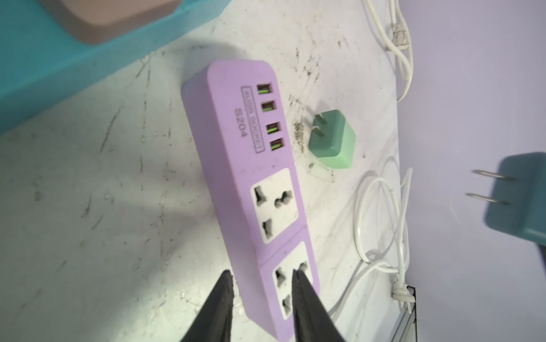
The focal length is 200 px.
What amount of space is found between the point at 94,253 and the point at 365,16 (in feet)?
1.35

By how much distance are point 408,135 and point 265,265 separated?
1.659 ft

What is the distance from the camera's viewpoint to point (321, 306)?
0.238 ft

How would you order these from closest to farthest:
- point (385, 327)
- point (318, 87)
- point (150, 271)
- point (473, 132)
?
1. point (150, 271)
2. point (318, 87)
3. point (385, 327)
4. point (473, 132)

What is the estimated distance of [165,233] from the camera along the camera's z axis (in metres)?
0.10

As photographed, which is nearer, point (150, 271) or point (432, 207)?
point (150, 271)

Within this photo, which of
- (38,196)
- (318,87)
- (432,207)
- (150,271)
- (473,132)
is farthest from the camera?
(432,207)

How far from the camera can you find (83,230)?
0.08 meters

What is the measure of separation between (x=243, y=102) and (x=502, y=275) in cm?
59.4

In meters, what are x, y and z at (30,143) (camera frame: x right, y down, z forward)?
(-0.092, -0.010, 0.072)

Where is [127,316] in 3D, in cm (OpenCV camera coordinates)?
(-6.9, 6.4, 9.3)

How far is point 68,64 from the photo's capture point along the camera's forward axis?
59 mm

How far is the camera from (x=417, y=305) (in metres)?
0.51

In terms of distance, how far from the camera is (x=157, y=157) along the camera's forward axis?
0.337 ft

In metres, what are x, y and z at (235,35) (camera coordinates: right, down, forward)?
(-0.027, -0.089, 0.138)

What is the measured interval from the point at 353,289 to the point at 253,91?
25.2 cm

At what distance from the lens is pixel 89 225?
0.08 meters

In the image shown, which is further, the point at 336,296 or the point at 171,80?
the point at 336,296

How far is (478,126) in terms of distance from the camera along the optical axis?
40.8 cm

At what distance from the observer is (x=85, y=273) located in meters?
0.08

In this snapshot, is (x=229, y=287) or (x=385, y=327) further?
(x=385, y=327)

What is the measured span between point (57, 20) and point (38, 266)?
0.266 ft

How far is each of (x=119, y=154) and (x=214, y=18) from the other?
0.10 m
